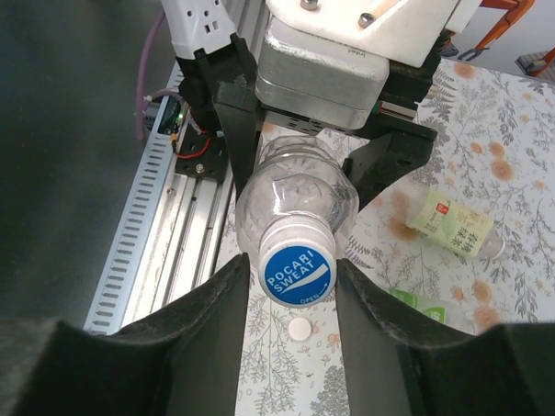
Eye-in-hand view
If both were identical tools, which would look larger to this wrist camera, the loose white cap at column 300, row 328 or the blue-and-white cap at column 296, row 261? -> the blue-and-white cap
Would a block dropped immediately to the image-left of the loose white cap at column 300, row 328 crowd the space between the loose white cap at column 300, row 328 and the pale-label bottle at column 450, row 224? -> no
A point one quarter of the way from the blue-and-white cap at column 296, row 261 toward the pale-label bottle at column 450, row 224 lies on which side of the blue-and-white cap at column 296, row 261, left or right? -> right
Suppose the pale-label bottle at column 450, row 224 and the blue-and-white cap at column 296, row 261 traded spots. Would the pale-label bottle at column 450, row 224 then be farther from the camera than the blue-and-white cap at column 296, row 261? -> no
